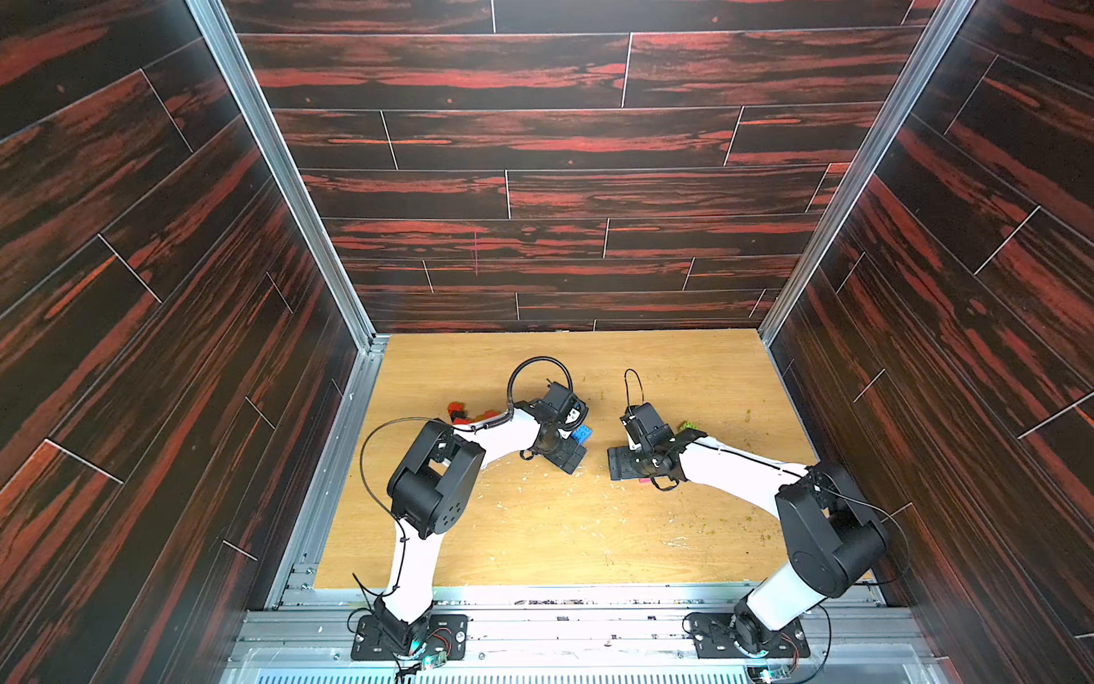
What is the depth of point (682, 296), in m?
1.141
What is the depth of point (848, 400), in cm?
92.2
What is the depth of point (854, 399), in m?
0.900
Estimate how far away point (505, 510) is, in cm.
90.8
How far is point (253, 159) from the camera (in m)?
0.804
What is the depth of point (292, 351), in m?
0.911
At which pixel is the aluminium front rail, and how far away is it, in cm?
(518, 634), 76.4 cm
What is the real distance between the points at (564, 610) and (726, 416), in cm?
60.4
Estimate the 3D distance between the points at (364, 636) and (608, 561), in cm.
47.0
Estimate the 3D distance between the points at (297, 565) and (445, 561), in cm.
30.7
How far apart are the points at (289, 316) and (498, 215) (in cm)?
50.5
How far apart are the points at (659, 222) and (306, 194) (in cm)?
78.6
